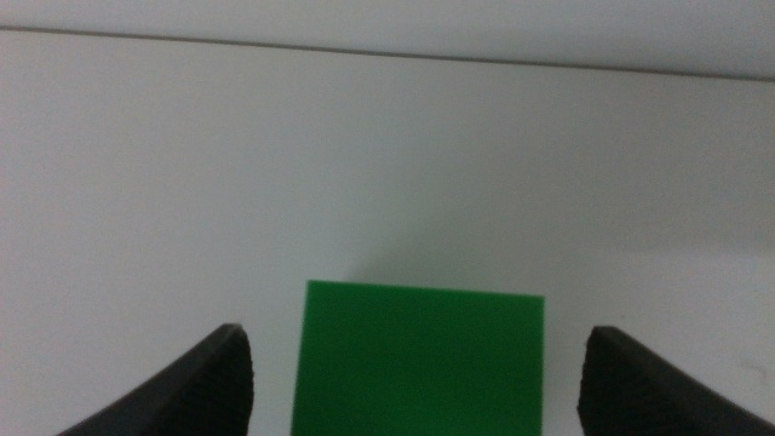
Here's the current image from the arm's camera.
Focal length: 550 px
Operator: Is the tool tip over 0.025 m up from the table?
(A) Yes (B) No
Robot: (A)
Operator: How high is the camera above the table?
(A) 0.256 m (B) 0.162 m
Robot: (B)
